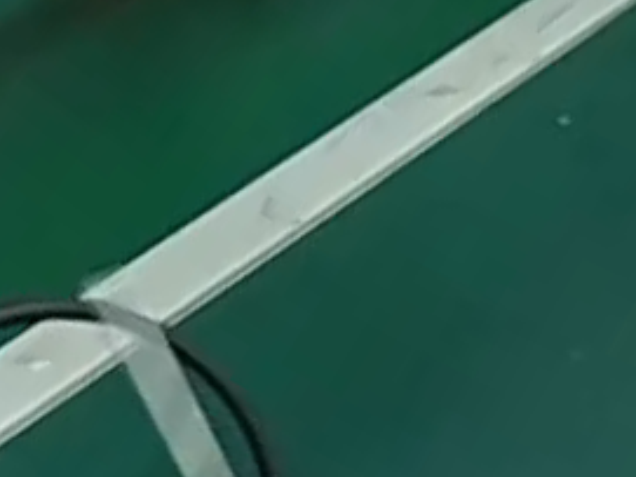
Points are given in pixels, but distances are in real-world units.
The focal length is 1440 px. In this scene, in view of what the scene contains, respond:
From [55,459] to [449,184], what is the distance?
8.69 inches

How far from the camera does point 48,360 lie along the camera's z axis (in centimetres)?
65.0

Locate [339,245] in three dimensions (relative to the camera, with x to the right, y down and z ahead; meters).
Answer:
(0.010, 0.003, 0.664)

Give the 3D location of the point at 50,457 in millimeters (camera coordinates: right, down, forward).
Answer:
(-120, 99, 661)

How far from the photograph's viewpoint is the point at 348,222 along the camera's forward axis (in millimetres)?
676

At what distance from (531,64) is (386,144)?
0.090 m

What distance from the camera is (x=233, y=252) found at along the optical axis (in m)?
0.679

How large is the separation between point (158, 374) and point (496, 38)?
39.6 cm

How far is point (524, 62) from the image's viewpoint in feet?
2.422

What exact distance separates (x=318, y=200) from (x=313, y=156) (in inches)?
0.96

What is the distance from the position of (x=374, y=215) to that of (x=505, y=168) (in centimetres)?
7.0

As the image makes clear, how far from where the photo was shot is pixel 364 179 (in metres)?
0.700

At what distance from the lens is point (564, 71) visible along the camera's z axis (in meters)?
0.734

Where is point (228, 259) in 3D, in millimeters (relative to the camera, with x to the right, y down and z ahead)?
(-41, 10, 677)

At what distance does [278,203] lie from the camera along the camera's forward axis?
2.270 ft

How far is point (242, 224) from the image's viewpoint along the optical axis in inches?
27.02

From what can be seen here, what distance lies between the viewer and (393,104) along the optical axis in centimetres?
73.2
